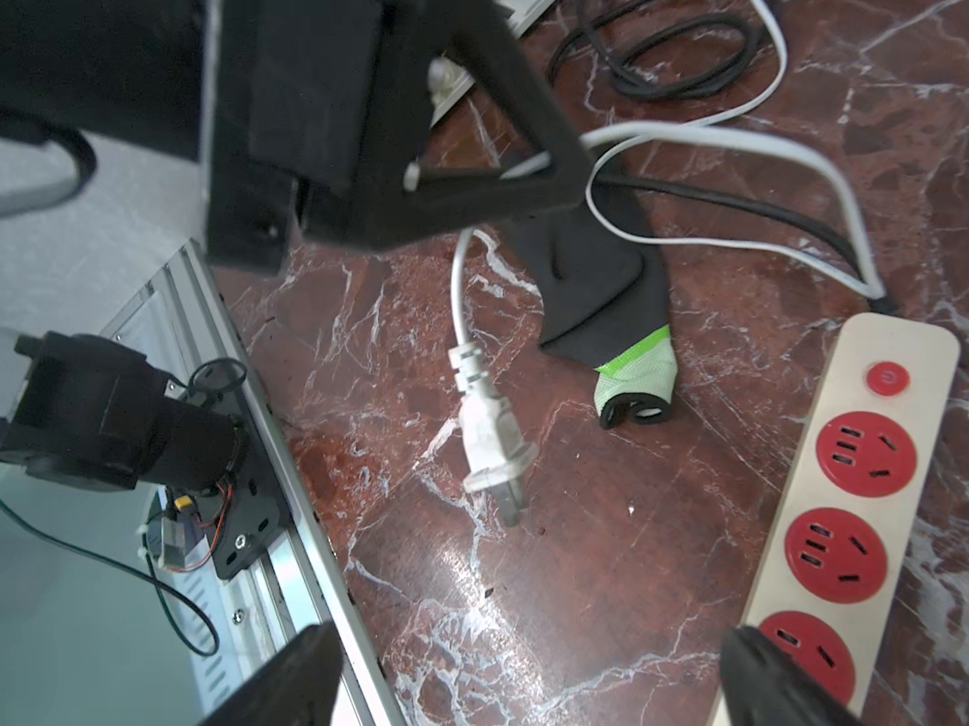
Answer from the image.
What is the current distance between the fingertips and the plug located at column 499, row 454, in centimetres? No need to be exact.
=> Roughly 5 centimetres
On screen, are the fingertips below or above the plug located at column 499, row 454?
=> Below
